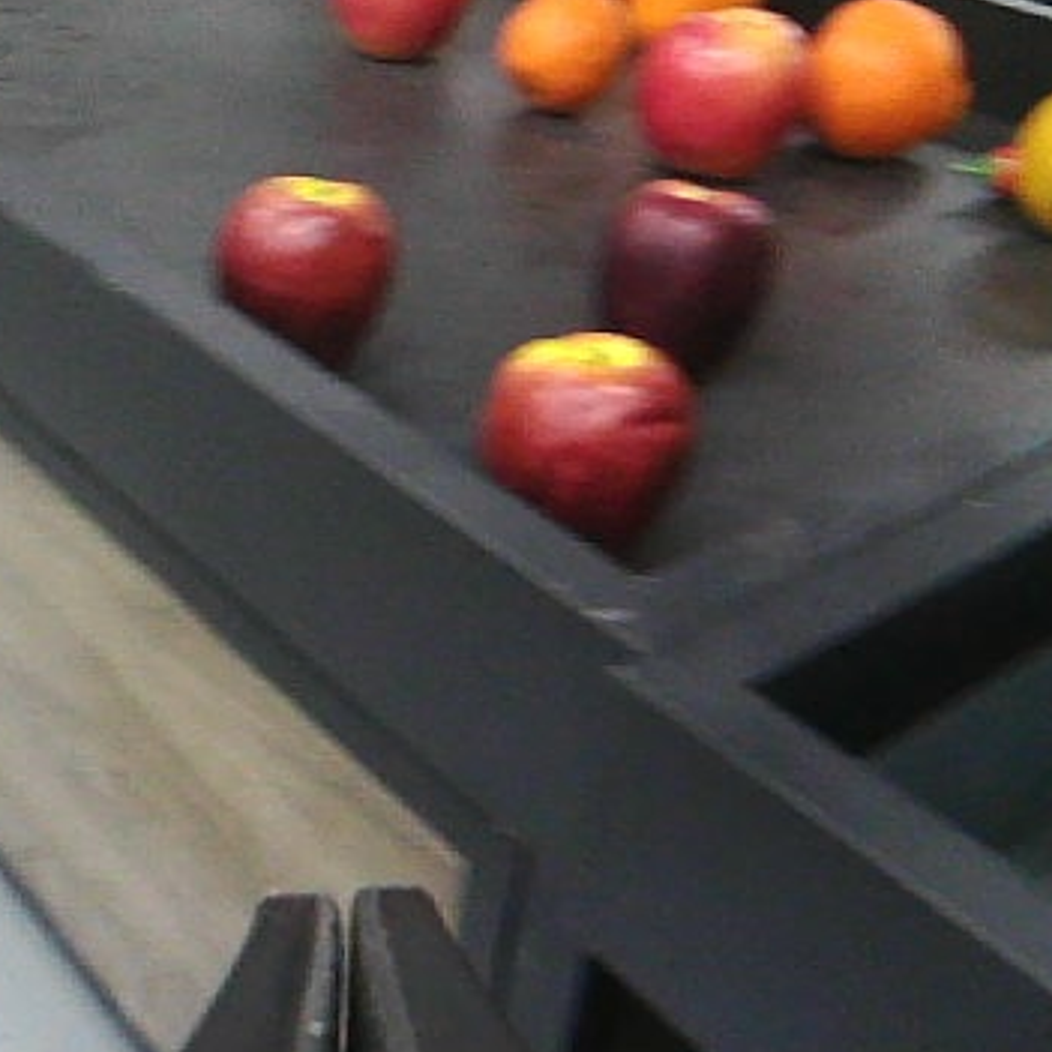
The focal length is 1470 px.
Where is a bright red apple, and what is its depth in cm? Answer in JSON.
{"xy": [720, 79], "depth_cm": 85.8}
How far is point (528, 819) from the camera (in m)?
0.433
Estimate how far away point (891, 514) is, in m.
0.441
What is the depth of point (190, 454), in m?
0.577
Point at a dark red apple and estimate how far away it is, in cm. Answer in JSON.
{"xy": [310, 244], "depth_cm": 64.9}
